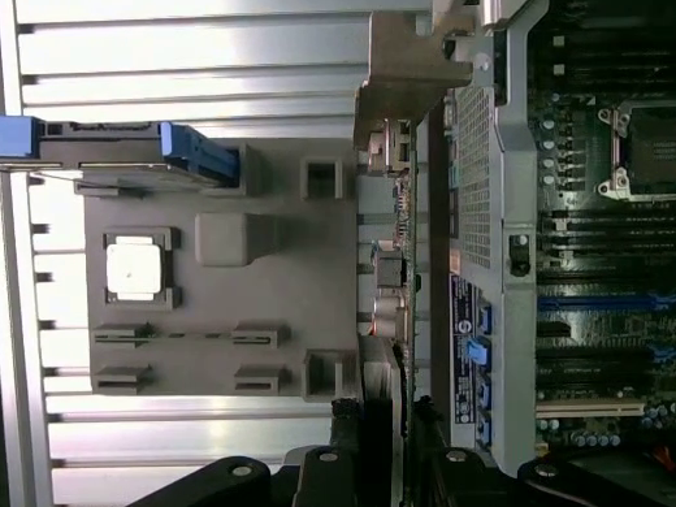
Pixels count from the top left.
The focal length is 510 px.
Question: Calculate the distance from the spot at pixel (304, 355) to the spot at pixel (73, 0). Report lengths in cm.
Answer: 34.0 cm

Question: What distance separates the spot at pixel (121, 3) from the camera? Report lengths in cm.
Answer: 41.6 cm

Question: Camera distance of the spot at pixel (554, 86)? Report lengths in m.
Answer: 0.378 m

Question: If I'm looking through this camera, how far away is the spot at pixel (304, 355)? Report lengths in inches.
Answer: 16.4 in

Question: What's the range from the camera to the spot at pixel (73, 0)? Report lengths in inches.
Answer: 16.5 in

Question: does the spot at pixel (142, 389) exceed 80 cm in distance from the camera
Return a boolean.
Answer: false

